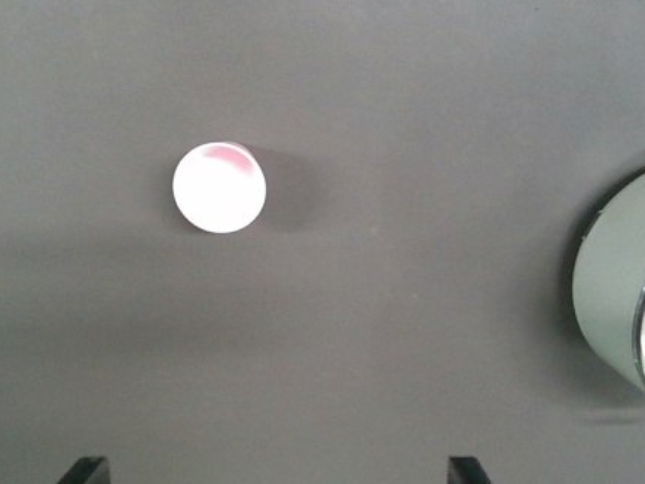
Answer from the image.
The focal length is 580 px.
**What does the pink cup near (219, 189) measure across? Round it.**
About 8 cm, judging by the image.

**Measure the grey-green pot near (614, 275) to the pink cup near (219, 189), straight line. Round it.**
Somewhere around 37 cm.

